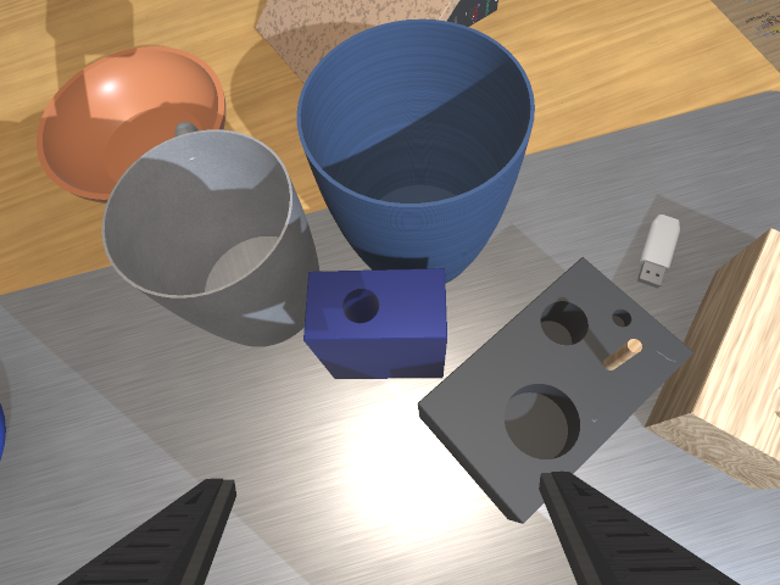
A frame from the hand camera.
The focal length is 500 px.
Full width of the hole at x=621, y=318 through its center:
0.9 cm
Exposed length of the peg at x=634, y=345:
3.1 cm
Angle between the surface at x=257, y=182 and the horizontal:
88°
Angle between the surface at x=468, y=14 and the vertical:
0°
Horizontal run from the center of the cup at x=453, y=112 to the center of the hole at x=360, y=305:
8.0 cm
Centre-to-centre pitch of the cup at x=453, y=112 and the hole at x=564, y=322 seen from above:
10.2 cm
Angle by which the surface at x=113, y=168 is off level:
1°
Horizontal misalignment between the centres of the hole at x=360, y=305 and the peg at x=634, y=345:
11.4 cm
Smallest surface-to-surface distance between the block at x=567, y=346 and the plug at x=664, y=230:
3.5 cm
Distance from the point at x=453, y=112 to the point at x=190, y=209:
15.3 cm
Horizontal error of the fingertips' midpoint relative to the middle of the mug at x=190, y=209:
14.4 cm
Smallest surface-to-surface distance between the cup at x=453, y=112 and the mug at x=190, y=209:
1.0 cm
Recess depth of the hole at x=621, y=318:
0.9 cm
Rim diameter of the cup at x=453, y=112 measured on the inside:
9.6 cm
